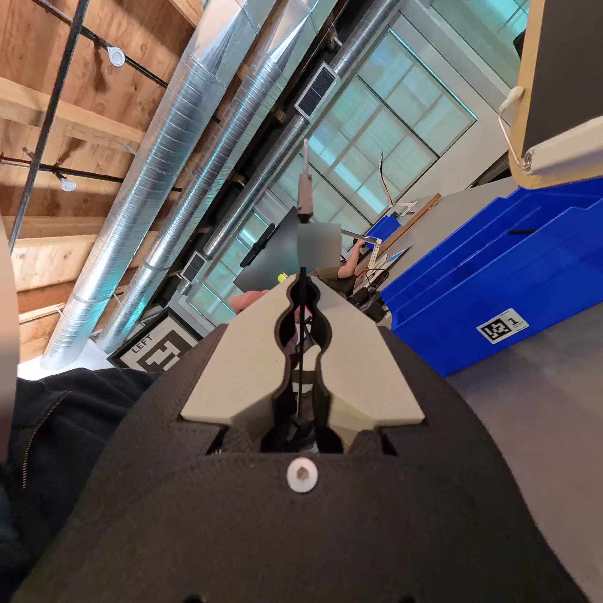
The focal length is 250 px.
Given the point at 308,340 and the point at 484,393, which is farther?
the point at 308,340

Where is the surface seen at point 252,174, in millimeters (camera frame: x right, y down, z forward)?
(-921, -2396, 4771)

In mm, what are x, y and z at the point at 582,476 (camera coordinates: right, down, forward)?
(188, 117, 169)

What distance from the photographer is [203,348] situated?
0.275 ft

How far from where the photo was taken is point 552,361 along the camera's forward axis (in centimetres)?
24.4

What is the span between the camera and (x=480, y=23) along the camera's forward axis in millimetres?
3553

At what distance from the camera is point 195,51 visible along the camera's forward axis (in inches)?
85.37

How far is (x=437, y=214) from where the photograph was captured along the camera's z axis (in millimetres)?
1308

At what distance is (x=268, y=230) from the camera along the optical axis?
3858mm

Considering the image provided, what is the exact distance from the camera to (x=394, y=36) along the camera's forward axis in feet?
13.381

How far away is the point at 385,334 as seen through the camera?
0.091 m

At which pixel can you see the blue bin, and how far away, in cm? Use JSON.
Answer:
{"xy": [489, 293], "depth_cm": 27.3}

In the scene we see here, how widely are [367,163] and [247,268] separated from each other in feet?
9.765

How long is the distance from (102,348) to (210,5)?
502.8 cm

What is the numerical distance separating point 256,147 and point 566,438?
5.299m

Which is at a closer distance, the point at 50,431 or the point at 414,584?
the point at 414,584

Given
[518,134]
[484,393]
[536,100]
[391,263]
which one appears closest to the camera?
[536,100]

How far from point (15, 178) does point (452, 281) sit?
11.626 feet
